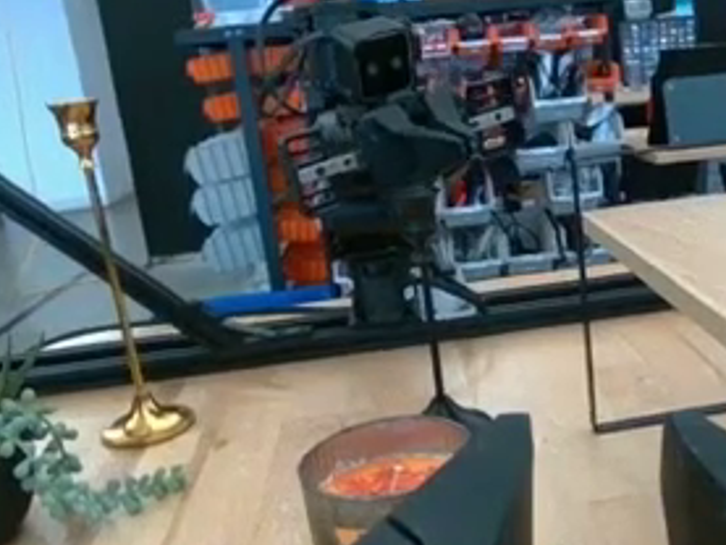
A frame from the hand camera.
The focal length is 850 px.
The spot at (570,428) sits 0.56 metres from the camera.
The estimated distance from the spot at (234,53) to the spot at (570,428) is 2.31 metres.
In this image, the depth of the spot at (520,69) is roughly 2.37 metres.
